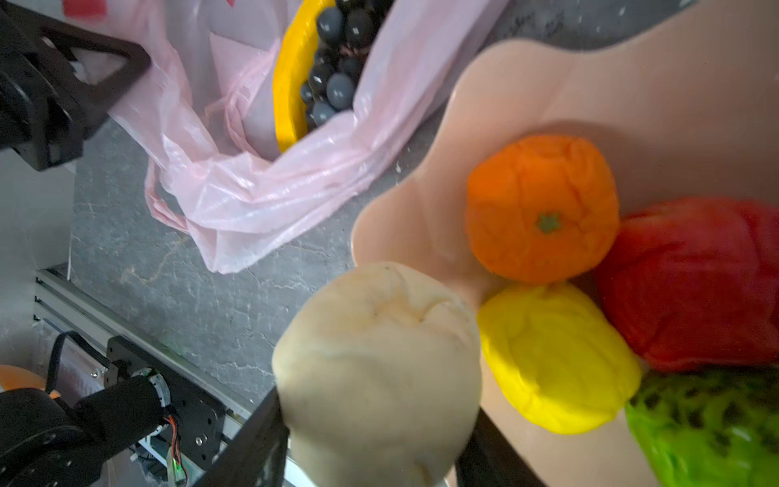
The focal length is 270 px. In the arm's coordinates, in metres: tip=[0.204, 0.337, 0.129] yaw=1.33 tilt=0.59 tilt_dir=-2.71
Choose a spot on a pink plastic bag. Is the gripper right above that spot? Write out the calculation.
Pink plastic bag: at (282, 198)
Where the gripper would land: (369, 399)
Gap right in the picture ≈ -0.087 m
Gap up in the picture ≈ 0.077 m
Picture right, in the arm's axes = (cos(yaw), sin(yaw)) = (cos(1.33), sin(1.33)) = (0.238, 0.971)
Picture up, in the arm's axes = (-sin(yaw), cos(yaw)) = (-0.971, 0.238)
Move = gap right × picture right + gap up × picture up = -0.087 × (0.238, 0.971) + 0.077 × (-0.971, 0.238) = (-0.095, -0.066) m
New position = tip + move = (0.204, 0.337) + (-0.095, -0.066) = (0.109, 0.271) m
Distance to move = √((-0.095)² + (-0.066)²) = 0.116 m
Lined up (within 0.02 m)? 0.116 ≥ 0.02, so no
